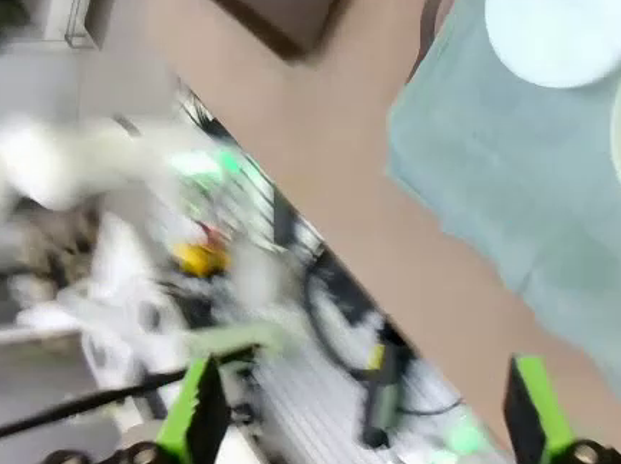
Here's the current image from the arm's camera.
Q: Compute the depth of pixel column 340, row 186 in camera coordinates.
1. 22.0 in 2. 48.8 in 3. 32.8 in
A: 1
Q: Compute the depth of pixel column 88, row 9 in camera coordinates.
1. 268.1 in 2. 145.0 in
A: 2
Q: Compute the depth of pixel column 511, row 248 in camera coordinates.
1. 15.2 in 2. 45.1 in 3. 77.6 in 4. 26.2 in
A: 1
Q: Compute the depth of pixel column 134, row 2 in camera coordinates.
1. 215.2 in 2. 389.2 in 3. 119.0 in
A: 3
